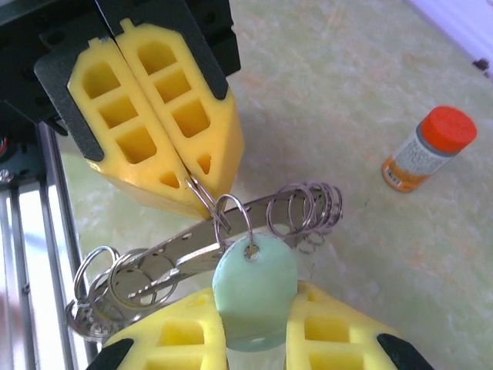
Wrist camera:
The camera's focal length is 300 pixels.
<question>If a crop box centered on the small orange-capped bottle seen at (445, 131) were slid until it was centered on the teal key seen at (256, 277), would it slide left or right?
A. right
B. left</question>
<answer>B</answer>
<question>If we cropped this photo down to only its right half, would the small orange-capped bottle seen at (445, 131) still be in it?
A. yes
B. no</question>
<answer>A</answer>
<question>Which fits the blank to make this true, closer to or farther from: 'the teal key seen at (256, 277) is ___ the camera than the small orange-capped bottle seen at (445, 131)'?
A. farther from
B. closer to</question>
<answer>B</answer>
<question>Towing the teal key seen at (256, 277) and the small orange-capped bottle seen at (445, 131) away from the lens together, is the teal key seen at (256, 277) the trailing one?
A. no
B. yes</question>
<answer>B</answer>
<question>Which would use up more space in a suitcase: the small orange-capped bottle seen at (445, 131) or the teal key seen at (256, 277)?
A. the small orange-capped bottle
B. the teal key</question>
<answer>A</answer>
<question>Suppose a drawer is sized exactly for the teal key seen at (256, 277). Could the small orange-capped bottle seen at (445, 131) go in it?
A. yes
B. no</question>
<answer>B</answer>
